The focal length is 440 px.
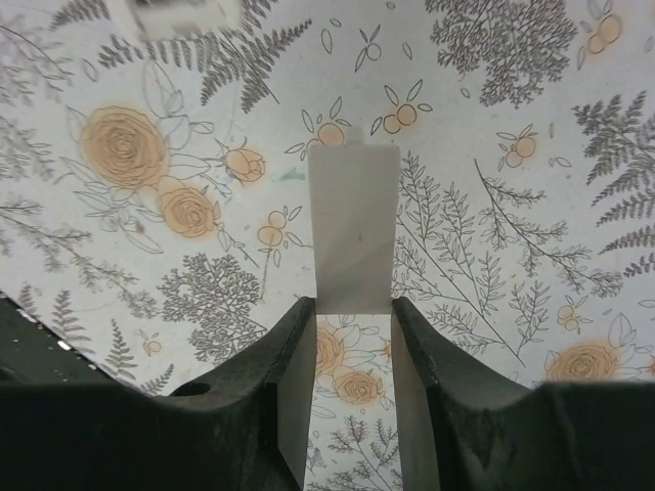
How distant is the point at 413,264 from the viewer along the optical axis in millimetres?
239

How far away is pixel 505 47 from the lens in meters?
0.192

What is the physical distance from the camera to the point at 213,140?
21.4 cm

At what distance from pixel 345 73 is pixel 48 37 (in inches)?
5.04

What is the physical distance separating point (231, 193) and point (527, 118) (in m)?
0.148

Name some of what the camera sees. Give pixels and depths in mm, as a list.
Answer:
- thin white flat plate (355,235): 126 mm

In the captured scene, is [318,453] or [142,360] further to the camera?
[318,453]

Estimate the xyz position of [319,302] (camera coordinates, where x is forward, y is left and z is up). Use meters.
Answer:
(0.140, 0.002, -0.018)

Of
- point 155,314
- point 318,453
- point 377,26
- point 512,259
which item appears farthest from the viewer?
point 318,453

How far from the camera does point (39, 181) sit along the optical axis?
22.4 cm

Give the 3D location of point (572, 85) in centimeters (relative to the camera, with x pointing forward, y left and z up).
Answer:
(19.7, -11.3, 7.4)

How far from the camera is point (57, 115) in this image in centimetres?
21.1

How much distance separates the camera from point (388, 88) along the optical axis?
0.660 feet

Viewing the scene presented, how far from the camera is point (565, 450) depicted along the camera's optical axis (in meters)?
0.030

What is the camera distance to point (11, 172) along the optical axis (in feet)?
0.731

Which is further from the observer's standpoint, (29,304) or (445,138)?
(29,304)

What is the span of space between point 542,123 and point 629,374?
18.0 cm

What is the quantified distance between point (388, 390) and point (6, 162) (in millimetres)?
240
